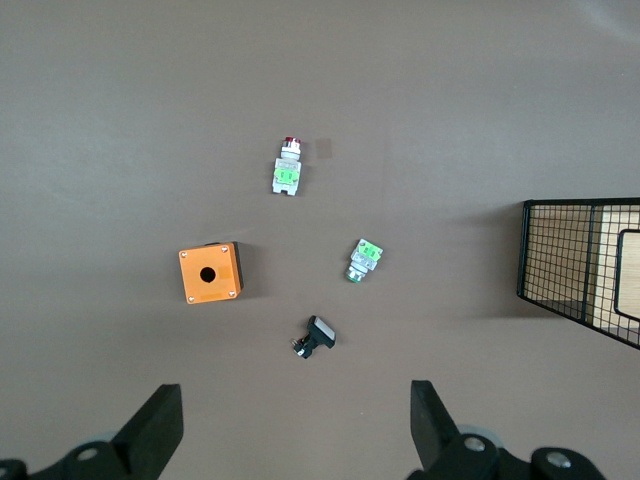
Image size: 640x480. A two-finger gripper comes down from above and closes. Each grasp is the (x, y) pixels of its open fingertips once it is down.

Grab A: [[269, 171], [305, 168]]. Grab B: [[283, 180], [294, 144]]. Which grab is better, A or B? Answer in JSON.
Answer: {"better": "A", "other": "too_narrow"}

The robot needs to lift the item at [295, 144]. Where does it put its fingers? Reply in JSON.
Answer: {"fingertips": [[270, 163], [307, 170]]}

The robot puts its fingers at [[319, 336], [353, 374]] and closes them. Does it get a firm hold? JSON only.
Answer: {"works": false, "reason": "finger_hits_object"}

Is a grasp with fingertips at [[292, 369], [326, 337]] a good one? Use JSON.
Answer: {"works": false, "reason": "finger_hits_object"}

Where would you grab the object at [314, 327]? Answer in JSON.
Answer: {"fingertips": [[298, 315], [334, 352]]}

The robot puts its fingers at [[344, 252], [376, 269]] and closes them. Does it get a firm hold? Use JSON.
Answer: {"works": true}

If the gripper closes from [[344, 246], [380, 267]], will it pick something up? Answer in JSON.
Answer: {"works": true}

